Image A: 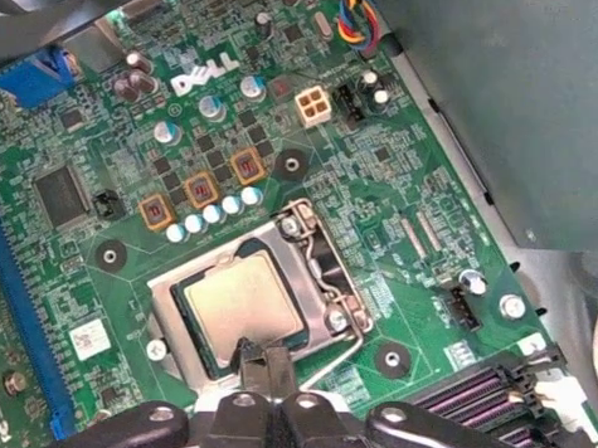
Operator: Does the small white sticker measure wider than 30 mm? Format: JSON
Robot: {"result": false}
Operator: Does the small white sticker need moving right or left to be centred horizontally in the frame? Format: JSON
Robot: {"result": "right"}
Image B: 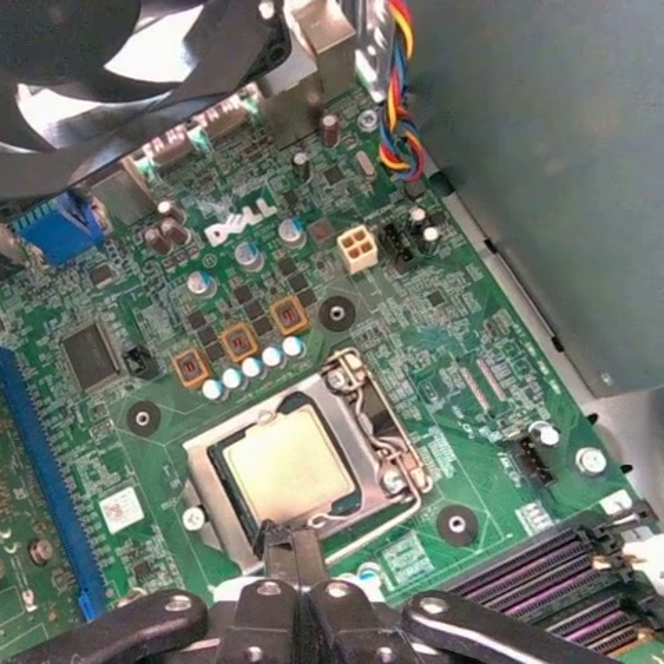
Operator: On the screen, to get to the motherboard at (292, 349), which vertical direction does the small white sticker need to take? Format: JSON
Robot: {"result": "up"}
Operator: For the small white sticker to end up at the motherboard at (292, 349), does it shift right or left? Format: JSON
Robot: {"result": "right"}
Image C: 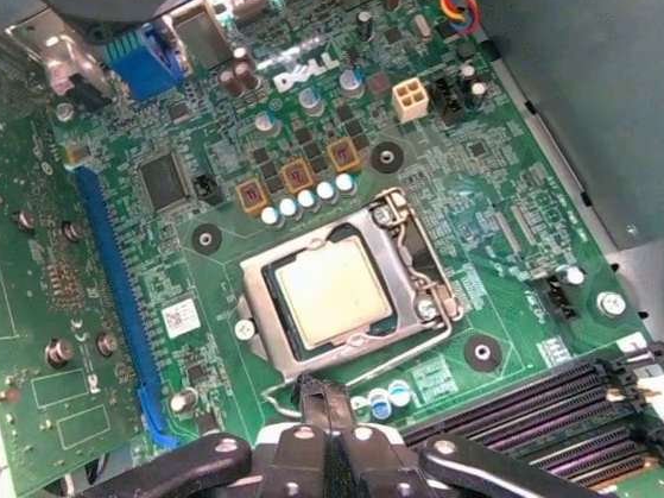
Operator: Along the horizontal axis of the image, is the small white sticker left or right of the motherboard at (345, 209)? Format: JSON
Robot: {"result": "left"}
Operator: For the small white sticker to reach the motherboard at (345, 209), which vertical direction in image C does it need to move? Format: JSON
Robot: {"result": "up"}
